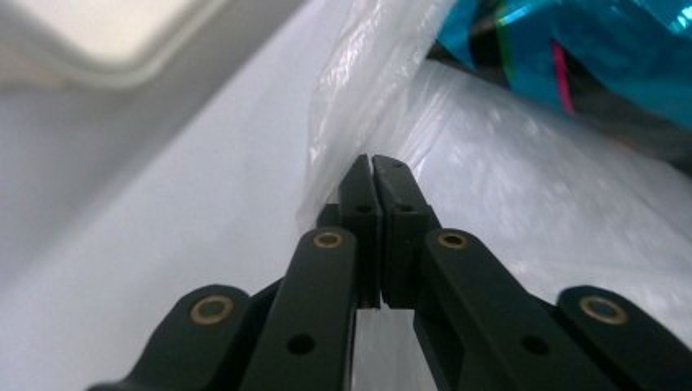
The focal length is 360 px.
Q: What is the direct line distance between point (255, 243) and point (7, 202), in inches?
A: My estimate is 2.9 in.
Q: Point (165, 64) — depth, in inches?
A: That's 4.5 in.
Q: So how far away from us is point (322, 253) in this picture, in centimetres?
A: Roughly 7.1 cm.
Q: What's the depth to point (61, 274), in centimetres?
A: I'd estimate 10.3 cm.
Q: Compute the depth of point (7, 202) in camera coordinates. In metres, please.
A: Maybe 0.105 m.
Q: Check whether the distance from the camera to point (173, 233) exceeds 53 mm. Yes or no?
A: Yes.
